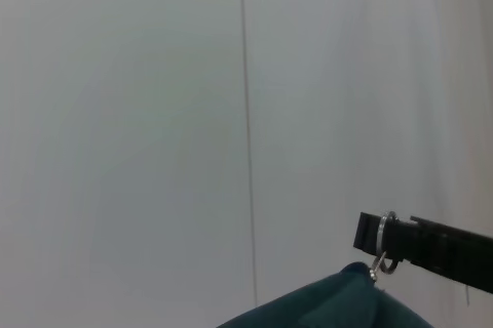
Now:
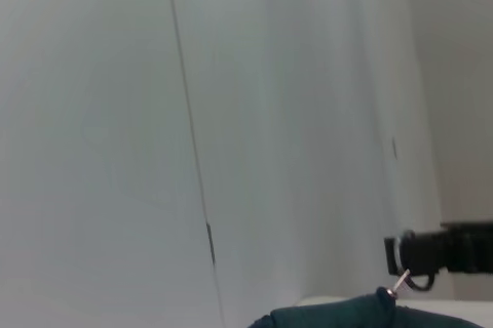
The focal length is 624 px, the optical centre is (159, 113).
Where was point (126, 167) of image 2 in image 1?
[189, 240]
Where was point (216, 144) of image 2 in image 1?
[274, 238]
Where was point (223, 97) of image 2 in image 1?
[286, 199]
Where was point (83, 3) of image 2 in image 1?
[171, 99]
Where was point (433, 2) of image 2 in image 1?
out of view
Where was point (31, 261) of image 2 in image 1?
[98, 298]
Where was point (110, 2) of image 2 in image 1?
[193, 101]
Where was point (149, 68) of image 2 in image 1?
[220, 160]
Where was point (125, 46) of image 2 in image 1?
[201, 138]
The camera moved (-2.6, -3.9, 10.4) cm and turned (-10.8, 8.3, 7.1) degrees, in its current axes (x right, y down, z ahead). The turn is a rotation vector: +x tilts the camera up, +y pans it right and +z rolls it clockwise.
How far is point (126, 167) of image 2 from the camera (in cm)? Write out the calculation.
Match in image 1: (189, 240)
Lens distortion: small
Corrected for the turn = (189, 240) rotated by (10.8, -8.3, -7.1) degrees = (107, 122)
Disparity in y = 122 - 167 = -45 px
Pixels from centre = 122 - 113 = 9 px
Depth = (focal length × move down - pixels from centre × move ahead) / disparity = (624 × (-3.9) - 9 × 10.4) / (-45) = (-2433.6 - 93.6) / (-45) = -2527.2 / (-45) = 56.2 cm
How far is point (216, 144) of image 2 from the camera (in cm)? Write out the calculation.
Match in image 1: (274, 238)
Lens distortion: small
Corrected for the turn = (274, 238) rotated by (10.8, -8.3, -7.1) degrees = (188, 109)
Disparity in y = 109 - 144 = -35 px
Pixels from centre = 109 - 113 = -4 px
Depth = (focal length × move down - pixels from centre × move ahead) / disparity = (624 × (-3.9) - (-4) × 10.4) / (-35) = (-2433.6 - (-41.6)) / (-35) = -2392 / (-35) = 68.3 cm
